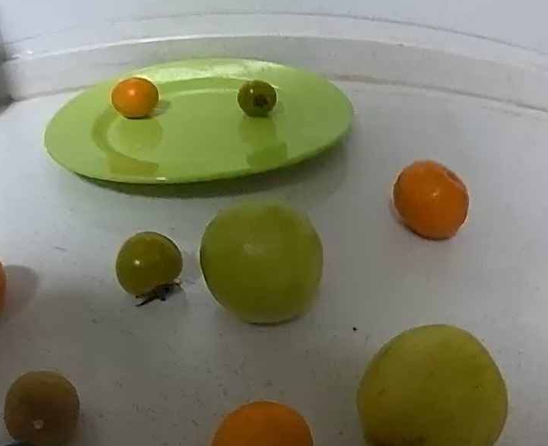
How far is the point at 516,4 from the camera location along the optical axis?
0.407 metres

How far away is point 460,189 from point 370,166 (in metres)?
0.083

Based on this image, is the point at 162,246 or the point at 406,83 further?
the point at 406,83

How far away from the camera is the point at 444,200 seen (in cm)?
23.3

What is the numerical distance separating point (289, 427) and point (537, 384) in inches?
4.79

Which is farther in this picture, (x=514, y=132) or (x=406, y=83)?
(x=406, y=83)

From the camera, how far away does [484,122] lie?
401 mm

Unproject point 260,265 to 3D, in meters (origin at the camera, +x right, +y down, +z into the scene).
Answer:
(-0.005, 0.016, 0.174)

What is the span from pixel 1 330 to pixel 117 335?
0.197 feet

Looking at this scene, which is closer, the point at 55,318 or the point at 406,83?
the point at 55,318

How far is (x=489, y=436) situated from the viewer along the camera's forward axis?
0.121m

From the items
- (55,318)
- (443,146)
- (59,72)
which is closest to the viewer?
(55,318)

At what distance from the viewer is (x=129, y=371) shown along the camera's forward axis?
0.175 metres

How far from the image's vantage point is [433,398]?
0.123 meters

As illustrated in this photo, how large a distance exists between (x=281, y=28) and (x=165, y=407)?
0.373 metres

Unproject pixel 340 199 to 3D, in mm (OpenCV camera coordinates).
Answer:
(39, -15, 278)

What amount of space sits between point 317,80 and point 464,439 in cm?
32.2

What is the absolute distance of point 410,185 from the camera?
24.2cm

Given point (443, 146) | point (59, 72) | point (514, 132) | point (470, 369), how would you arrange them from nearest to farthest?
point (470, 369), point (443, 146), point (514, 132), point (59, 72)

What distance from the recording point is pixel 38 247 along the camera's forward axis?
9.40 inches

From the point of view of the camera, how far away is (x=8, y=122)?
392 mm

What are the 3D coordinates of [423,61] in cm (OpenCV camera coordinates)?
(14.7, -16.6, 43.8)

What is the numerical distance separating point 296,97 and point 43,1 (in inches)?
10.67
